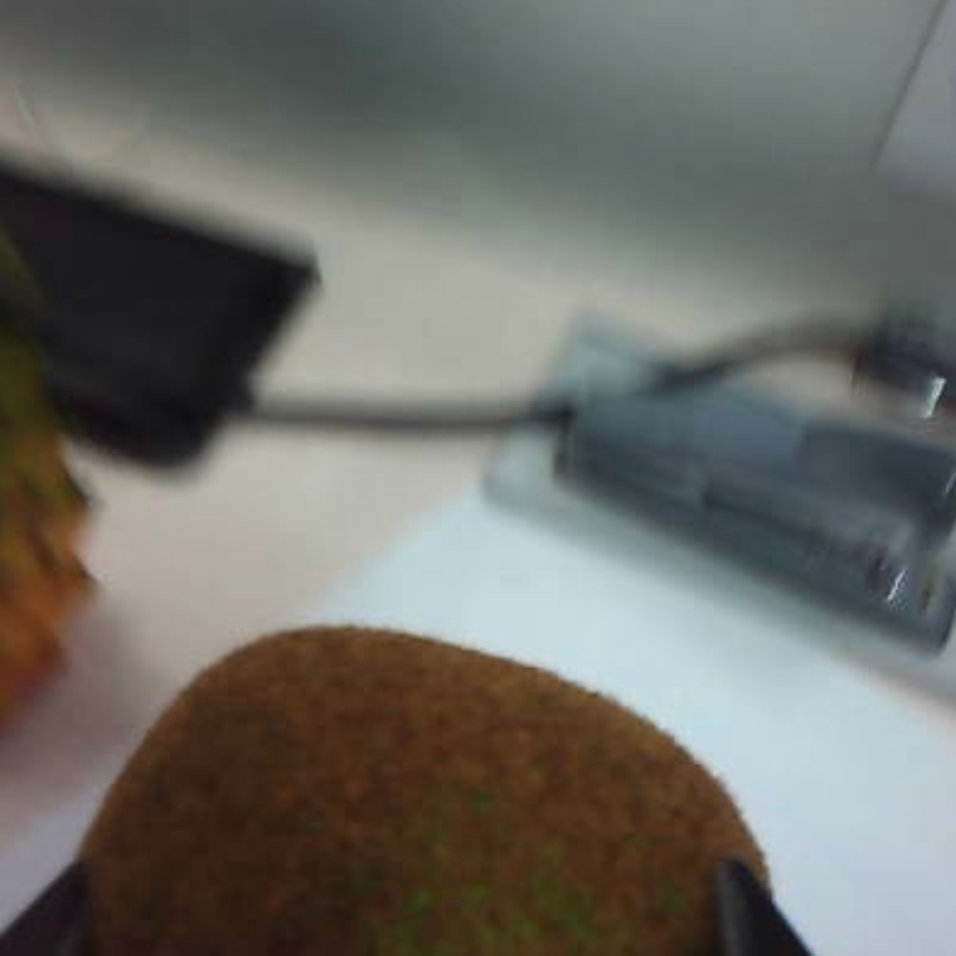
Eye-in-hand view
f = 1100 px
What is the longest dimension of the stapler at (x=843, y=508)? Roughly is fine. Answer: 0.12 meters
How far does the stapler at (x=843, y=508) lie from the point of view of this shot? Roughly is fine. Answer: 0.33 meters
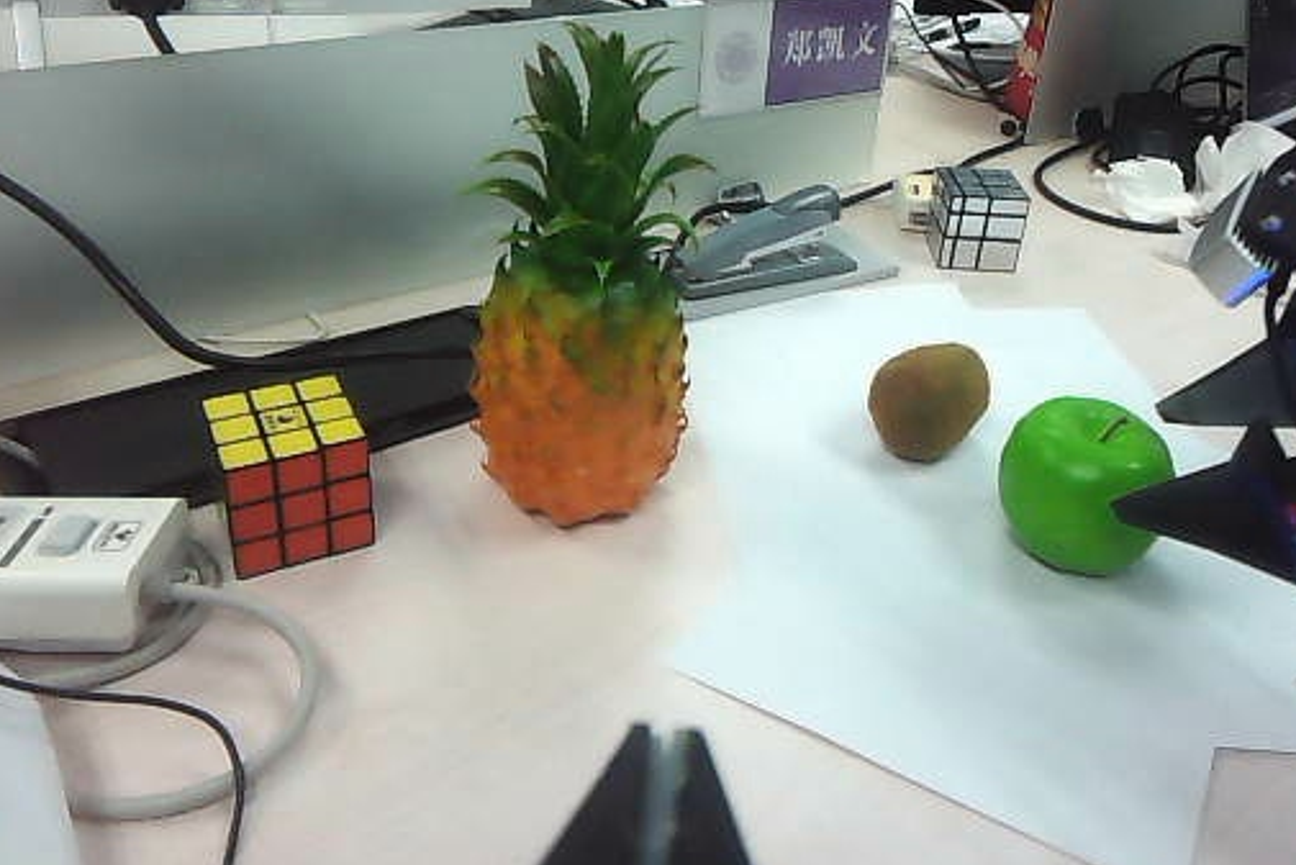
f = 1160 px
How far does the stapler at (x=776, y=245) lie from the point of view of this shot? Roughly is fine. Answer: 0.78 meters
